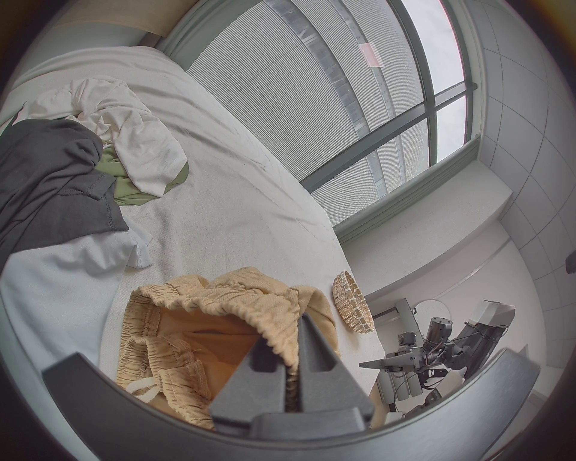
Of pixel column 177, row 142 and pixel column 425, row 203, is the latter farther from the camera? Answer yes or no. yes
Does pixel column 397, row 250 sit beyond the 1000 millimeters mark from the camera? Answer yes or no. yes
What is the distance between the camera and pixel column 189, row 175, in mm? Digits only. 285
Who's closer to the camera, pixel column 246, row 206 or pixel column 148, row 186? pixel column 148, row 186
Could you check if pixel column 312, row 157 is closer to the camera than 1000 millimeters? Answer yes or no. no
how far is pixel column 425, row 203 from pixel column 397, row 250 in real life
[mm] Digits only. 763
